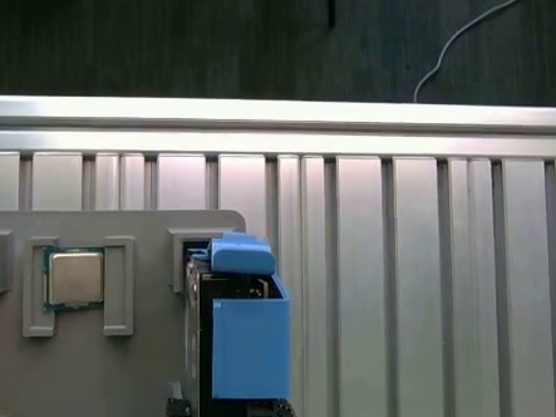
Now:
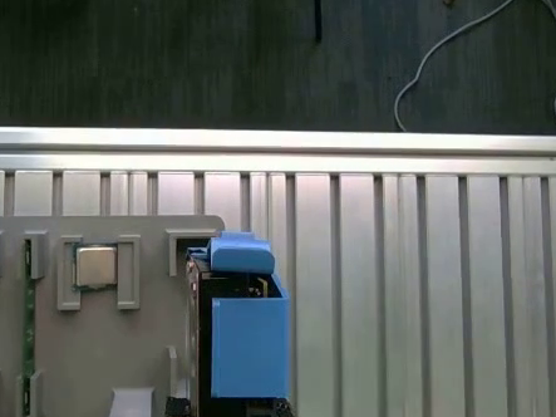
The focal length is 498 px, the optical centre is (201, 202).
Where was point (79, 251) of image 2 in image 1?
[53, 258]
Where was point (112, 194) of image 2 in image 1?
[98, 182]
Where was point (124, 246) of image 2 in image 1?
[113, 251]
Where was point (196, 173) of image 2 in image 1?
[207, 157]
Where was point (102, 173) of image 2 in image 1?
[85, 156]
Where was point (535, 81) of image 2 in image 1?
out of view
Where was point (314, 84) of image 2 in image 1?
[327, 73]
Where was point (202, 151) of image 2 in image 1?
[211, 127]
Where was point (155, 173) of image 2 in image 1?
[153, 156]
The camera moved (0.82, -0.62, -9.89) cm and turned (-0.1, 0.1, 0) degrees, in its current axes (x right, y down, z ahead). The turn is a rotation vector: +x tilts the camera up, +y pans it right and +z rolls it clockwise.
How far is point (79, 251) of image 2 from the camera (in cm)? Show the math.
Match in image 1: (53, 258)
Lens distortion: small
With the camera's turn undone = (53, 258) rotated by (0.1, -0.1, 0) degrees = (52, 257)
Disparity in x = 52 - 79 = -27 px
Pixels from centre = 52 - 201 = -149 px
Depth = (focal length * move right - pixels from centre * move ahead) / disparity = (498 * 0.82 - (-149) * (-9.89)) / (-27) = (408.36 - 1473.61) / (-27) = -1065.25 / (-27) = 39.5 cm
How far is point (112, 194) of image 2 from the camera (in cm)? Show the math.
Match in image 1: (98, 182)
Lens distortion: small
With the camera's turn undone = (98, 182) rotated by (0.1, -0.1, 0) degrees = (97, 181)
Disparity in x = 97 - 112 = -15 px
Pixels from centre = 97 - 201 = -104 px
Depth = (focal length * move right - pixels from centre * move ahead) / disparity = (498 * 0.82 - (-104) * (-9.89)) / (-15) = (408.36 - 1028.56) / (-15) = -620.2 / (-15) = 41.3 cm
